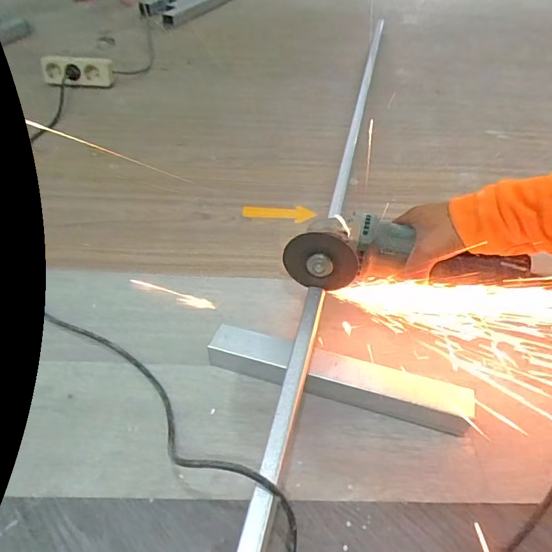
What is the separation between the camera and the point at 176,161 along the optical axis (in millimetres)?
858

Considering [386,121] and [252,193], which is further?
[386,121]

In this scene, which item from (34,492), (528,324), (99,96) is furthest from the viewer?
(99,96)

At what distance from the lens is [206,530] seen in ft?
1.349

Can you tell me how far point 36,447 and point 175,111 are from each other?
78.3cm

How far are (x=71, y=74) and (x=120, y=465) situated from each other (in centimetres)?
94.1

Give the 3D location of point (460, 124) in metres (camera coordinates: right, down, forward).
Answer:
(0.429, -0.352, 1.037)

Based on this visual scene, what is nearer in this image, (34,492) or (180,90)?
(34,492)

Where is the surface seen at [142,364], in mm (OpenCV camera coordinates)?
(-157, 105, 525)

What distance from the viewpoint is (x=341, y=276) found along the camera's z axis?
0.511m

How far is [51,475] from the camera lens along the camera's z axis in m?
0.438

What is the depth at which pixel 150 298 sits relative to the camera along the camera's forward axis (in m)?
0.605

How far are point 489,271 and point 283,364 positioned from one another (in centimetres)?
24.6

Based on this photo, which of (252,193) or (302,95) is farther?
(302,95)

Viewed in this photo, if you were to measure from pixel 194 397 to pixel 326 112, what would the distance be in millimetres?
794

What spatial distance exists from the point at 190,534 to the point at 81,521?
0.102 meters

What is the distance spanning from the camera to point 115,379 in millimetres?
519

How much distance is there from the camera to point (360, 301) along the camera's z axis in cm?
52.0

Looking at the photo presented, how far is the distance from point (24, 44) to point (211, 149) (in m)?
0.707

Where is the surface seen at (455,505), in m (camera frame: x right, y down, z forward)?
(0.177, 0.226, 0.439)

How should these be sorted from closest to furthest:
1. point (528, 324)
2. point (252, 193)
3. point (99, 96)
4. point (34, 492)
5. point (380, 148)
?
point (34, 492) → point (528, 324) → point (252, 193) → point (380, 148) → point (99, 96)

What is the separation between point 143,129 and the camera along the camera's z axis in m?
0.956

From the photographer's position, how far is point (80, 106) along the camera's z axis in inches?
39.76
